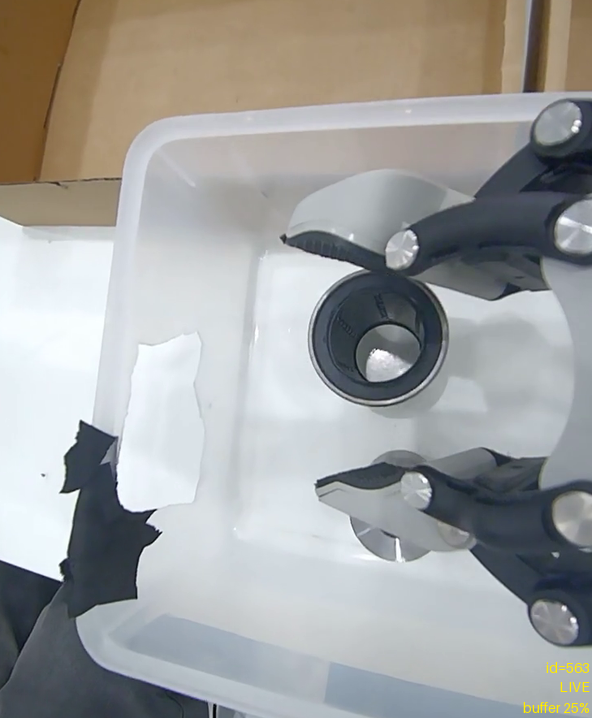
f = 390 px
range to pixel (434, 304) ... 136 mm
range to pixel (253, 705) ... 117 mm
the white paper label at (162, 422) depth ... 166 mm
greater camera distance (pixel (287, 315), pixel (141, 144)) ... pixel (287, 315)
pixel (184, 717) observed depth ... 378 mm
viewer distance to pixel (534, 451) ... 185 mm
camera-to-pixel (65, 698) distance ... 302 mm
